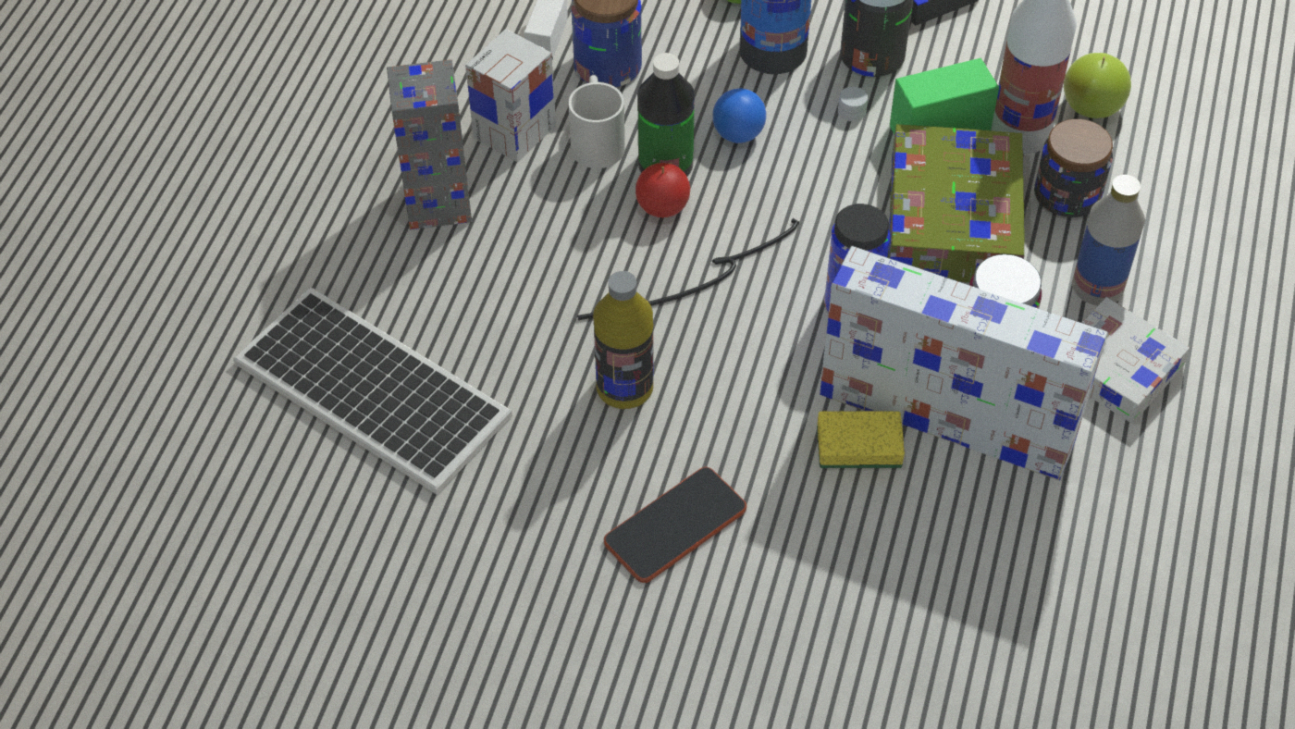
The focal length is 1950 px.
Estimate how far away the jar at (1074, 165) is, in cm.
230.8
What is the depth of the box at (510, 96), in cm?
236.7
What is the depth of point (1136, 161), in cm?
240.6
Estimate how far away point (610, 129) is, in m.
2.36
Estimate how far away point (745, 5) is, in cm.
244.0
